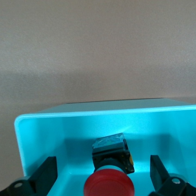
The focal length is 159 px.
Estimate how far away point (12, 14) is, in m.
0.17
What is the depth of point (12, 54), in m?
0.18
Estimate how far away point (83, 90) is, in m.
0.18
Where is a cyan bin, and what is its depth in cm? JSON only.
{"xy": [194, 135], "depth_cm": 13.3}
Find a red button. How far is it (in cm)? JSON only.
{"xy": [109, 185], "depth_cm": 11.5}
